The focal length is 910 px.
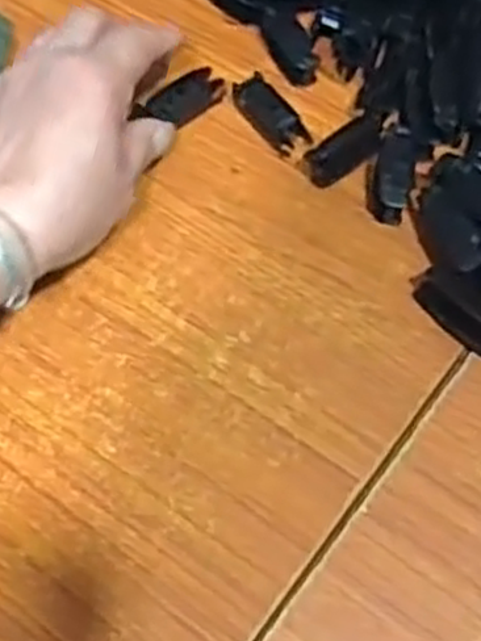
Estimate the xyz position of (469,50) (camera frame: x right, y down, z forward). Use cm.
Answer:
(11.0, -12.9, 45.7)

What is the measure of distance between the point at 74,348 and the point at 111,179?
8.0cm

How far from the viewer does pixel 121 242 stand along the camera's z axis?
0.445m

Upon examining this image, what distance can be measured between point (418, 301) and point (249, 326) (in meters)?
0.081

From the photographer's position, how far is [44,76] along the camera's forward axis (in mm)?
385

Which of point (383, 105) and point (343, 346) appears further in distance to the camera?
point (383, 105)

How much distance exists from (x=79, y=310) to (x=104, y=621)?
14.5 cm

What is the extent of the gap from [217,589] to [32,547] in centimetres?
7.9

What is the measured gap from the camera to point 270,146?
0.471 meters

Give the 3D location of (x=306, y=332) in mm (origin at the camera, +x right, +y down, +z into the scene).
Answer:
(30, 7, 423)

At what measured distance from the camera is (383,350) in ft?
1.380

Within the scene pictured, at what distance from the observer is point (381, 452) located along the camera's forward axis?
396 millimetres

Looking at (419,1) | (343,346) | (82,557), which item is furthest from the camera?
(419,1)

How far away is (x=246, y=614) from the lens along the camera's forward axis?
1.188 feet

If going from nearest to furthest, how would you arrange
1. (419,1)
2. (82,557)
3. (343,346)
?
(82,557) → (343,346) → (419,1)

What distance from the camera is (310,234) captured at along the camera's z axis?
0.448 m

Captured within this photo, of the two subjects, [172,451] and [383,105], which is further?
[383,105]

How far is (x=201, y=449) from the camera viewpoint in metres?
0.395

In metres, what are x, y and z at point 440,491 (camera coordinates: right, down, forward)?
(0.086, 0.075, 0.390)

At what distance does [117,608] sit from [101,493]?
0.050 metres

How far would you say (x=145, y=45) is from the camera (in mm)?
414

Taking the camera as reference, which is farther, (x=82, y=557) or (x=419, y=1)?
(x=419, y=1)

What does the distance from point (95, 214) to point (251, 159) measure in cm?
11.2
